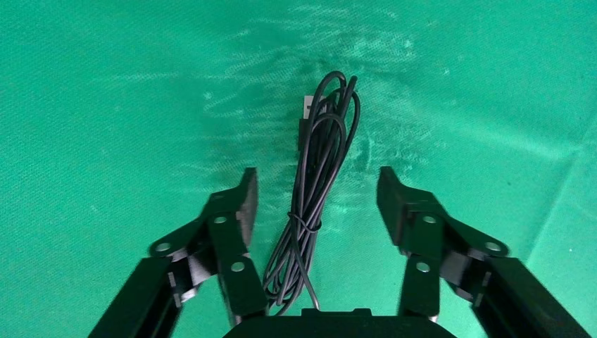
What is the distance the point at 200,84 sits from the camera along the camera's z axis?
0.540 ft

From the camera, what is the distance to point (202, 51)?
0.16 m

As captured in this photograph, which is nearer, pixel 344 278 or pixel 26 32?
pixel 26 32

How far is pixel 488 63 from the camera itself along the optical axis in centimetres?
18.8

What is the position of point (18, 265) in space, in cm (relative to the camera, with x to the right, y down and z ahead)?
(-16.2, 5.4, 17.5)

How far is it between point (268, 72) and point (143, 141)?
0.08 metres

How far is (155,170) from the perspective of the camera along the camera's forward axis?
172 millimetres

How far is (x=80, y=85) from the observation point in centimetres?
15.5

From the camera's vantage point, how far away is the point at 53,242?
17.4 cm

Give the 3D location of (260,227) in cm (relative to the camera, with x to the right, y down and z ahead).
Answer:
(-2.5, 3.5, 19.4)

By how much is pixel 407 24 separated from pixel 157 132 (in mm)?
152

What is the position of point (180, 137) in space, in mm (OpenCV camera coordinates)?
(-67, -19, 170)

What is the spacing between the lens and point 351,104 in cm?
18.0

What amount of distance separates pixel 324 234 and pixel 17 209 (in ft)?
0.58

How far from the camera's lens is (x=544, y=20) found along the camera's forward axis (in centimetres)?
18.6

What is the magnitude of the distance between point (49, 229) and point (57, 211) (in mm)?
12

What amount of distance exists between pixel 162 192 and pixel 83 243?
0.06m

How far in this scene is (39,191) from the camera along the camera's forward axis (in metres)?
0.17

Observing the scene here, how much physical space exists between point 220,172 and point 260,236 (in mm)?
49

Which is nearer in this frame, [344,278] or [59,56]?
[59,56]
